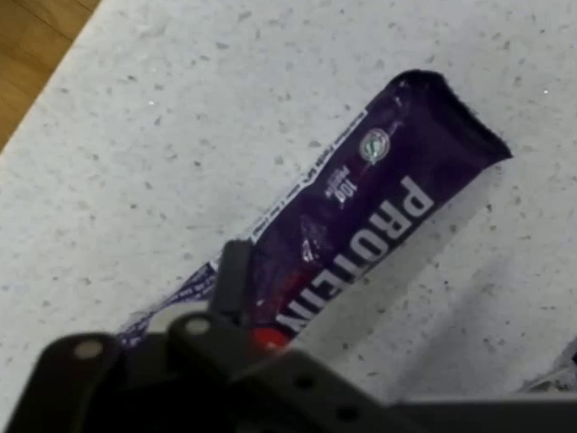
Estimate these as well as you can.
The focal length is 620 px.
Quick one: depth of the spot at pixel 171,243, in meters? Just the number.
0.202
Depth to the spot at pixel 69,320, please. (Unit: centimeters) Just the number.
21.0
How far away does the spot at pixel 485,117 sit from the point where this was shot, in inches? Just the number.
7.6
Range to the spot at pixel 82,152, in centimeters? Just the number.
18.9
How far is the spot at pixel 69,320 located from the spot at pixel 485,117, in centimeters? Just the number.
15.2
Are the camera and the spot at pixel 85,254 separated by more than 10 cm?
Yes
